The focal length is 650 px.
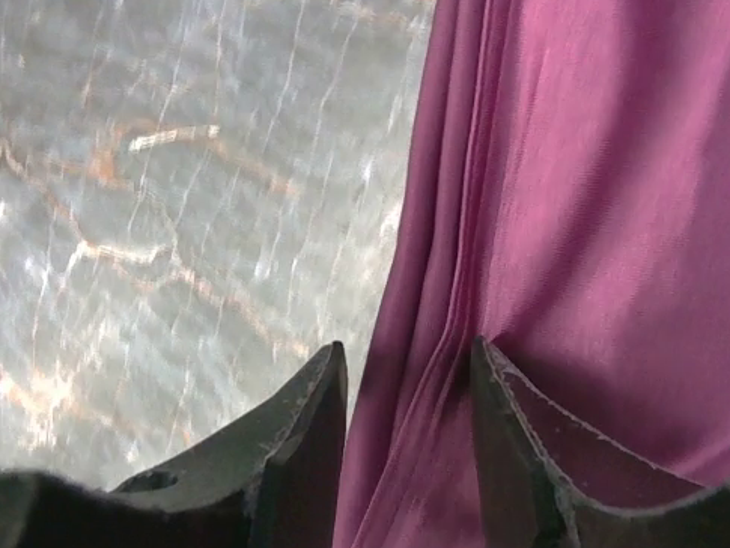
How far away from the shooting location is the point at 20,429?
9.31 inches

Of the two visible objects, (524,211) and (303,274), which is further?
(303,274)

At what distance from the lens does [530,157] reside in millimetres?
144

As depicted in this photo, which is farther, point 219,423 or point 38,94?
point 38,94

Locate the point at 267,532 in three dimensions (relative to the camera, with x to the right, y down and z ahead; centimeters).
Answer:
(-1.0, 2.8, 7.0)

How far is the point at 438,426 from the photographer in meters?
0.16

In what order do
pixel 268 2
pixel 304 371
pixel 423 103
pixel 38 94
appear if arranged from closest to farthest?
pixel 304 371 → pixel 423 103 → pixel 268 2 → pixel 38 94

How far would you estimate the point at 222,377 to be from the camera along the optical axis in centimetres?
19.3

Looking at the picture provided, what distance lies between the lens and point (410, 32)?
6.18 inches

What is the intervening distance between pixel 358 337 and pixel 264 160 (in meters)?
0.06

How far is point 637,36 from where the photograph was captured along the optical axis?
0.13 meters

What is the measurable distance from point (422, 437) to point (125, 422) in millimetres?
105

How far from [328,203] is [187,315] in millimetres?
58

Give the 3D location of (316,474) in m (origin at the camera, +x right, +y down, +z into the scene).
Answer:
(-0.007, 0.032, 0.104)

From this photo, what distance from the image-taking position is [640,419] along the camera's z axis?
0.449 feet

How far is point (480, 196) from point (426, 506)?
7.8 cm

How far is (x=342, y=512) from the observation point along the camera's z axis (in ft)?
0.56

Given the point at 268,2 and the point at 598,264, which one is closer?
the point at 598,264

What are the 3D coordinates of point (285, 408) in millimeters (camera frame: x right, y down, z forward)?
(-12, 21, 104)

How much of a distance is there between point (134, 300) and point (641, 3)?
16.2 centimetres

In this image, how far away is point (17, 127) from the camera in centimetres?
22.2

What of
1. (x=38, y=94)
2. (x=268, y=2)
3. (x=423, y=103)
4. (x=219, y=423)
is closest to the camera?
(x=423, y=103)

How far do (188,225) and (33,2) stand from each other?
0.300 feet
